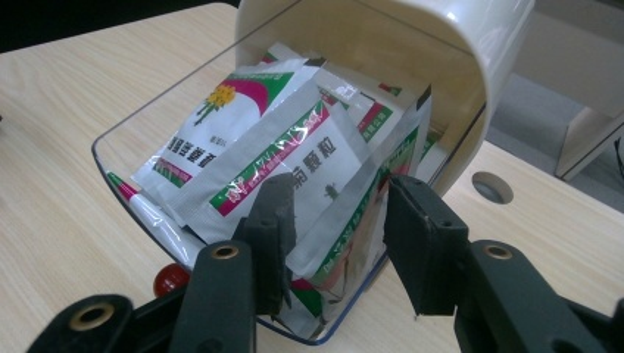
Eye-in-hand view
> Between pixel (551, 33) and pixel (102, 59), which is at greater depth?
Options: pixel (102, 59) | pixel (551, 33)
pixel (551, 33)
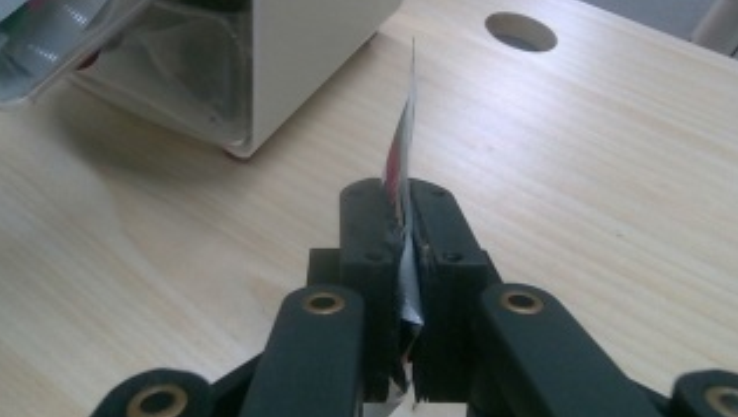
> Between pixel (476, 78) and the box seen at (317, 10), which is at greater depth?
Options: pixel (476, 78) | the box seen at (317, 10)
pixel (476, 78)
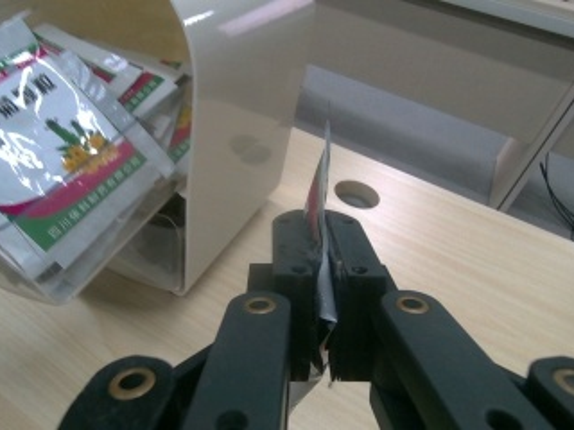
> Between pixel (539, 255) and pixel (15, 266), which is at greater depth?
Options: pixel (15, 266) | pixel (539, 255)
pixel (539, 255)
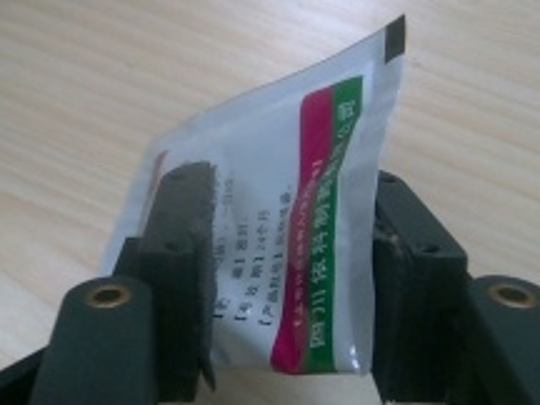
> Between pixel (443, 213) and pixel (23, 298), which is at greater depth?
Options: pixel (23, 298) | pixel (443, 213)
pixel (443, 213)
